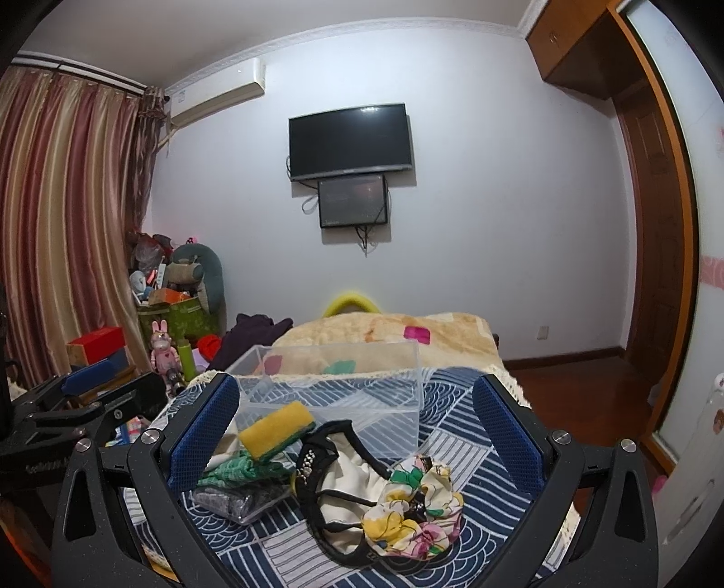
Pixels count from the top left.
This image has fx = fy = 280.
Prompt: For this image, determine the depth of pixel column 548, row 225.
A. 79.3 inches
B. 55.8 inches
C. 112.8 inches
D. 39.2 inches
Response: B

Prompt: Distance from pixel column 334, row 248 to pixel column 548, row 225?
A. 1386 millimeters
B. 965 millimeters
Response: A

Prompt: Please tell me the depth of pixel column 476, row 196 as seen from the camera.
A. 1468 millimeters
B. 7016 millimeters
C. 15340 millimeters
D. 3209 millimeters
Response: A

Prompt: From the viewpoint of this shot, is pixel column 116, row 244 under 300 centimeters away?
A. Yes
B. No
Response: A

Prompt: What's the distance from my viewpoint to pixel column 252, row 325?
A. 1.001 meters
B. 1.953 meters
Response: A

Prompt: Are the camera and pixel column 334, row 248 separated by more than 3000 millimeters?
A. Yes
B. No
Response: B

